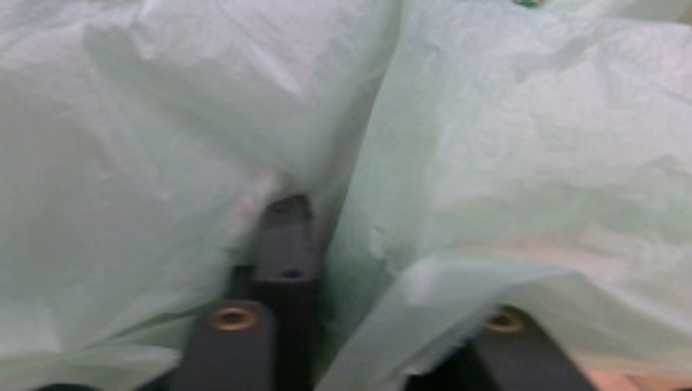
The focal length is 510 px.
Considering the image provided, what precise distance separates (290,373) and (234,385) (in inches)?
0.85

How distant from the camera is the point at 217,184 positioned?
0.103 metres

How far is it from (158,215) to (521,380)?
7.1cm

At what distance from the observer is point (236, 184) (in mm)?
104

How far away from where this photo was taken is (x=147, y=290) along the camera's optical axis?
0.103 metres

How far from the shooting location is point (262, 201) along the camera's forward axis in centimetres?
10.4

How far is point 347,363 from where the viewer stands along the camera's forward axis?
0.078 metres

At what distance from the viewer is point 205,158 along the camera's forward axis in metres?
0.102

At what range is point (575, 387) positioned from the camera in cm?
6.3

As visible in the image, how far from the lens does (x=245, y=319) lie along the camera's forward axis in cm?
7.2

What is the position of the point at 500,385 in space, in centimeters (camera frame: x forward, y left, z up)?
(6.3, -1.8, -2.3)

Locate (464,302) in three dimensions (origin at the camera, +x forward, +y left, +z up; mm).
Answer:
(74, -17, -15)

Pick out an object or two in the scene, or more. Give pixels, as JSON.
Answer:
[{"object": "bag", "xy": [147, 156]}]

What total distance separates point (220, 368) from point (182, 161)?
0.170 ft
